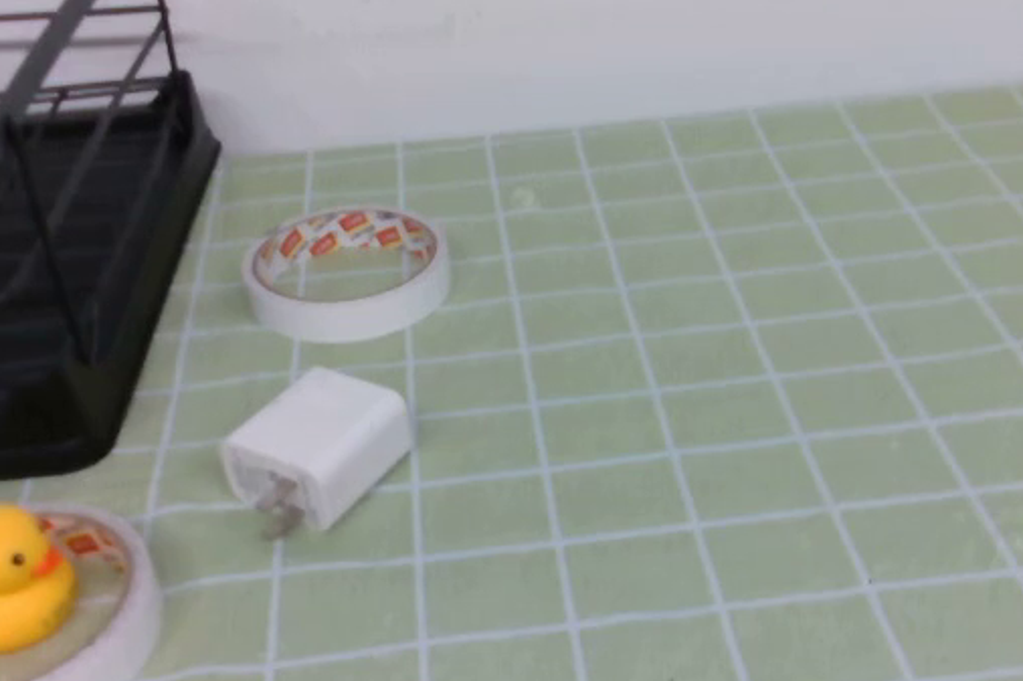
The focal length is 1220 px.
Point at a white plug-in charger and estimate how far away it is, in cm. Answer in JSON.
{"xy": [332, 433], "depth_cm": 40.3}
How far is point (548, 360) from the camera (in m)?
0.474
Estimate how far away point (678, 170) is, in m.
0.591
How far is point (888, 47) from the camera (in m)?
0.633
